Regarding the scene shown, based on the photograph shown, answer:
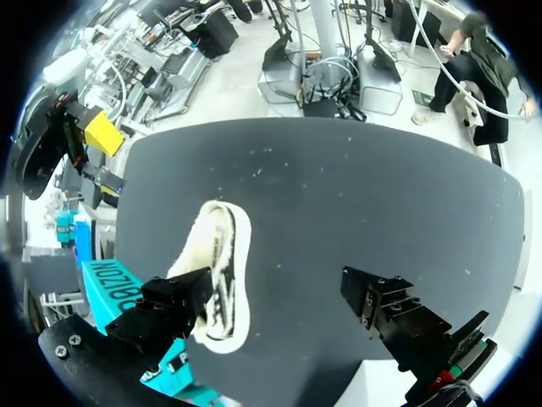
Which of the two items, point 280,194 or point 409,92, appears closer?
point 280,194

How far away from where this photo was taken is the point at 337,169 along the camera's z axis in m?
0.238

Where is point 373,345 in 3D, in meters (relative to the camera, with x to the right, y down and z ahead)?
(0.151, 0.215, 0.193)

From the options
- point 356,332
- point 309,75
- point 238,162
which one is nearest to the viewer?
point 356,332

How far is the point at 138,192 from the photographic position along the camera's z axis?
0.388m

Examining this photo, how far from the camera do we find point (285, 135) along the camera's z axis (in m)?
0.265

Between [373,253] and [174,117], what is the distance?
2.034 metres

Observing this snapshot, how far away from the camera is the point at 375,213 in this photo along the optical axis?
0.218m

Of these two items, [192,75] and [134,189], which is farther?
[192,75]

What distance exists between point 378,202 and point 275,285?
7.45 inches

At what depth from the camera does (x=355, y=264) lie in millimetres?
220

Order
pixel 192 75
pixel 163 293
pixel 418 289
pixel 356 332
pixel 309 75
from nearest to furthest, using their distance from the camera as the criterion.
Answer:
1. pixel 163 293
2. pixel 418 289
3. pixel 356 332
4. pixel 309 75
5. pixel 192 75

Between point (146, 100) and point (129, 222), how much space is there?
2.763m

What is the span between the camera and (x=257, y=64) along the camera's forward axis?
1.219 meters

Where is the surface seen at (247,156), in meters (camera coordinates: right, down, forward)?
(-0.052, -0.088, 0.282)

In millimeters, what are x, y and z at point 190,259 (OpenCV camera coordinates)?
(-124, 69, 222)

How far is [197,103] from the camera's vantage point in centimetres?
136.9

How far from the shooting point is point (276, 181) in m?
0.263

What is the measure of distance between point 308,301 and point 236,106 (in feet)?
4.634

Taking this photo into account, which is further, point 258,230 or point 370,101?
point 370,101

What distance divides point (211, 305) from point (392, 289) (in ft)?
0.622

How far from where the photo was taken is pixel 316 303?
23.1cm

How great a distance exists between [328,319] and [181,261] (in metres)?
0.224
